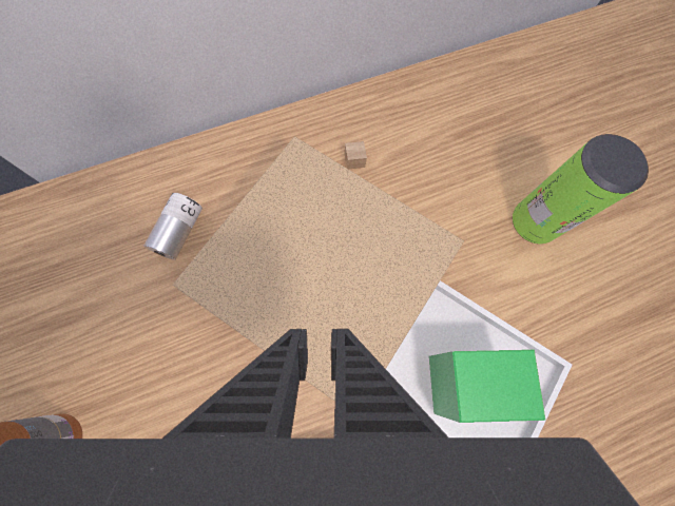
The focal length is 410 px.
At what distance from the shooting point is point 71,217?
43.3 cm

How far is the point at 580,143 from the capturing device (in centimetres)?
47.8

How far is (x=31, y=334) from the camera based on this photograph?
39.6cm

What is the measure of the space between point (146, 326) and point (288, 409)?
0.331 m

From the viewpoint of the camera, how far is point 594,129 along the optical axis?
0.485m

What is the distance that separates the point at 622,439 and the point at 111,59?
2.821 ft

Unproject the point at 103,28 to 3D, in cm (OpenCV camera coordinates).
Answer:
(-35.6, -34.1, 61.8)

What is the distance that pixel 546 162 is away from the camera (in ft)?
1.540

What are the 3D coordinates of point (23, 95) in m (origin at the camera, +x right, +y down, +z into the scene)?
(-0.516, -0.259, 0.667)

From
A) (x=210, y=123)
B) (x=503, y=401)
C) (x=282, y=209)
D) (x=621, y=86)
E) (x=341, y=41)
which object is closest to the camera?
(x=503, y=401)

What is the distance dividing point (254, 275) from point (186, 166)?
0.193 m

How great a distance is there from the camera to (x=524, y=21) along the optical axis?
1003mm

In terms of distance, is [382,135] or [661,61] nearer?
[382,135]

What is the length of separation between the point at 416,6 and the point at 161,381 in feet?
2.703

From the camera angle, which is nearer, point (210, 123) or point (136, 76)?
point (136, 76)

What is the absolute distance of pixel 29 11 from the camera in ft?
1.822

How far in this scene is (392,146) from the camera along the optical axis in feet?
1.541
